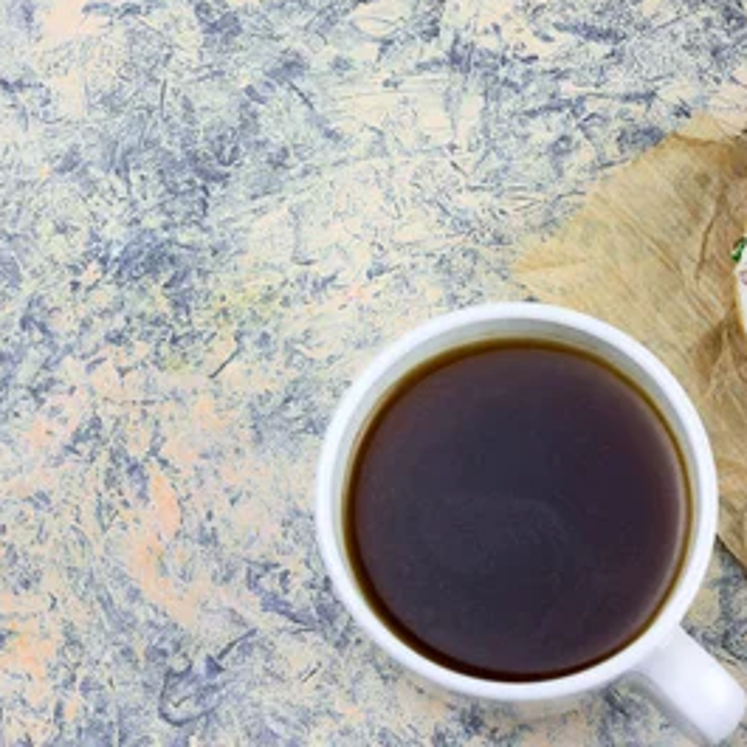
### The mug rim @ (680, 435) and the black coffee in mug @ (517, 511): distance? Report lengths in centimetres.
4.0 cm

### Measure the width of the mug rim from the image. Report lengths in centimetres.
8.0 cm

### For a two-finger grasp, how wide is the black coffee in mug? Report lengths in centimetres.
7.1 cm

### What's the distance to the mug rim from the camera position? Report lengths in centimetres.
52.6 cm

